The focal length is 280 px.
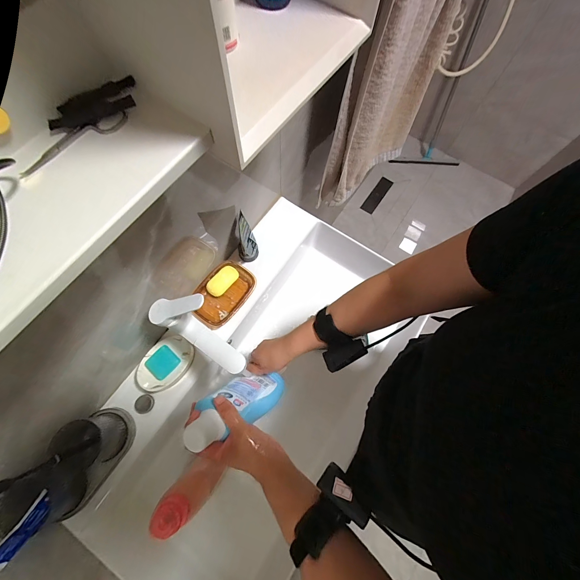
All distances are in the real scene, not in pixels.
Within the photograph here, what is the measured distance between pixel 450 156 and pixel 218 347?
2.08 metres

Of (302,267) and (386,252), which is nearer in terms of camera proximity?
(302,267)

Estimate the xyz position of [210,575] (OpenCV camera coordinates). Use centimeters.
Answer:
(-15.7, 56.6, 56.2)

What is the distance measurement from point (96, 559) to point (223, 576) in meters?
0.24

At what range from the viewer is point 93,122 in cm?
21.8

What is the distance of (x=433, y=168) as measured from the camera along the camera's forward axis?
6.181ft

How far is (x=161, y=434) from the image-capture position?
59.1 cm

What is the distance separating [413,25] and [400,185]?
4.749 feet

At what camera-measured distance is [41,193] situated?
204 millimetres

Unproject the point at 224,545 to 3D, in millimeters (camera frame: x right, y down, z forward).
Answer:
(-139, 548, 609)

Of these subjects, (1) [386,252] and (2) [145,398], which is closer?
(2) [145,398]

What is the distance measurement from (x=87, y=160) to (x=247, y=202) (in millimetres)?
610

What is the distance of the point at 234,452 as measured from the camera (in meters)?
0.40

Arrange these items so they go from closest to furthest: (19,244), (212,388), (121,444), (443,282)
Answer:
(19,244), (443,282), (121,444), (212,388)

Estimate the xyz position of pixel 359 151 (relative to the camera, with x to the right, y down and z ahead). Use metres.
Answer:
(0.176, -0.347, 0.692)

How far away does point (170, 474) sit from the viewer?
60.4 cm

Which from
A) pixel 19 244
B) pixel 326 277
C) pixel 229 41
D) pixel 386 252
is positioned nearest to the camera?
pixel 19 244

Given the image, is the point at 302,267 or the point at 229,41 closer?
the point at 229,41

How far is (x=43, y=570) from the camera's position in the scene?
420mm

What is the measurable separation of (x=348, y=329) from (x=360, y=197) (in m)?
1.53

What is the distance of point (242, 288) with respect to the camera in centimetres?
64.9

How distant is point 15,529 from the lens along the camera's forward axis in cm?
43.7

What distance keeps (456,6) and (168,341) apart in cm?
94.7
